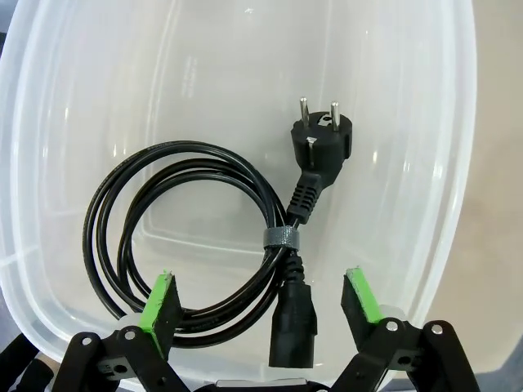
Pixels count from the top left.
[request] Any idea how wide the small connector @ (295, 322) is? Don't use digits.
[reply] two centimetres
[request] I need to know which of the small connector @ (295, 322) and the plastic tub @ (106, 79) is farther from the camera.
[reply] the plastic tub
